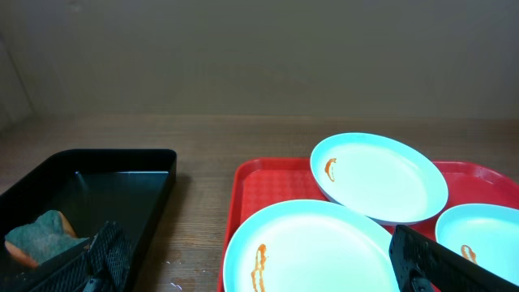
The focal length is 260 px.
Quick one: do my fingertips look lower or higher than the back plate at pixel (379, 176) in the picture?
lower
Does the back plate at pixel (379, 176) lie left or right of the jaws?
right
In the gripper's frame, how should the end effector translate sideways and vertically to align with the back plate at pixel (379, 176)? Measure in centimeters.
17.8 right; 14.0 down
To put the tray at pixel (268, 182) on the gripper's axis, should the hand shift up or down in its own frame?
down
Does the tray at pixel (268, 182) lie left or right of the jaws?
right
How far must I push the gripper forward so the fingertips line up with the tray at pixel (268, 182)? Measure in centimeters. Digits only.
25.7
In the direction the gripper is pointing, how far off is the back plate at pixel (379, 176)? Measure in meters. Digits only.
0.262
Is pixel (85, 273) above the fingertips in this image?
no
